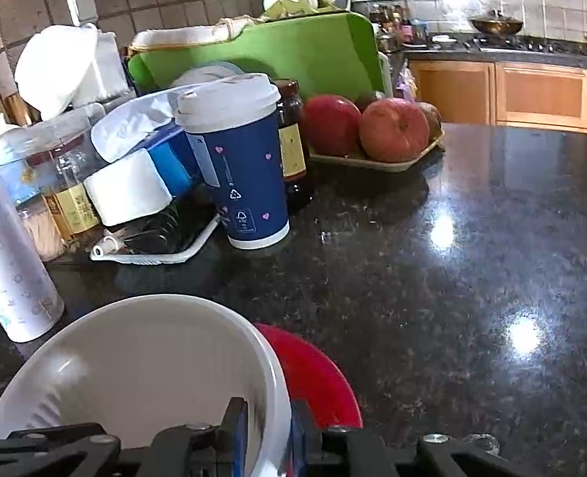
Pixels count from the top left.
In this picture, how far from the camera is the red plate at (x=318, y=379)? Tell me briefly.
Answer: Roughly 8.6 inches.
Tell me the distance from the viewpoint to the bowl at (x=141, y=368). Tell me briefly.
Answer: About 6.8 inches from the camera.
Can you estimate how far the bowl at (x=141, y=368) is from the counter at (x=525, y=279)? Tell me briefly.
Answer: Looks like 10.8 inches.
